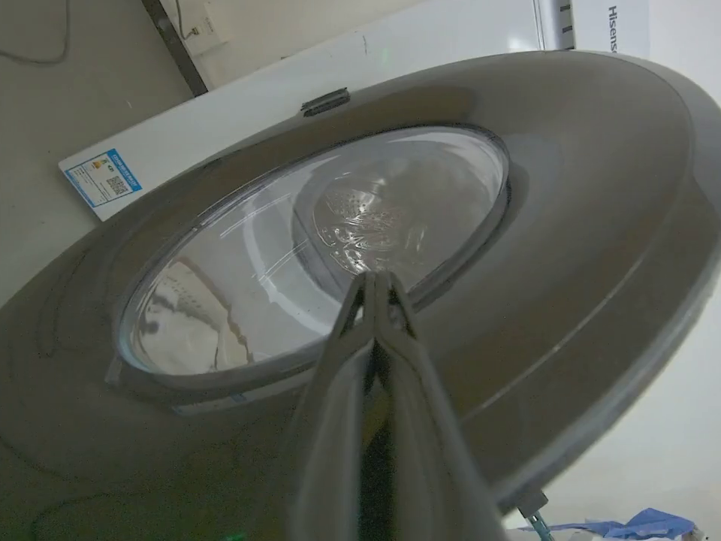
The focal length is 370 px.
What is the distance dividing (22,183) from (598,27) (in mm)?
810

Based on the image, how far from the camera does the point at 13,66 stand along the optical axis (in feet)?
1.840

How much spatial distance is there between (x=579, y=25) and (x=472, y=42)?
0.421 feet

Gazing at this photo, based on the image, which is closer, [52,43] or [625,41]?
[625,41]

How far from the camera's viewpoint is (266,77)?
493 mm

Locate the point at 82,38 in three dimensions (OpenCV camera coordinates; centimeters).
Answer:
(-52.7, -44.0, 68.6)

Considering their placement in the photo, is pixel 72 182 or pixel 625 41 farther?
pixel 72 182

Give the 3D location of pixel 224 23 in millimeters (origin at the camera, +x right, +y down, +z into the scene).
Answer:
(-344, -624, 914)

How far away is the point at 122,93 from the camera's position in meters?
0.753

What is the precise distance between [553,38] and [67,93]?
77.5cm

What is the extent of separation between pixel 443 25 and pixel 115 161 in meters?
0.517

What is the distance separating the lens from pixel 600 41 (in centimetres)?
40.7

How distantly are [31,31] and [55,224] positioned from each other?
1.102 feet

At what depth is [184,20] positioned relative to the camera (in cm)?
92.3

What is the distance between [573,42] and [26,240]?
78.3cm

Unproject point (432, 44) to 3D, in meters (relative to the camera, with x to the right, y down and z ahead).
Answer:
(0.086, -0.275, 0.431)

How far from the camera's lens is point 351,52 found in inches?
18.13

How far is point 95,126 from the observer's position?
678 millimetres

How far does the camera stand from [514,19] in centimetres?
39.5

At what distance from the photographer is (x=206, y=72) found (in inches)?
38.77
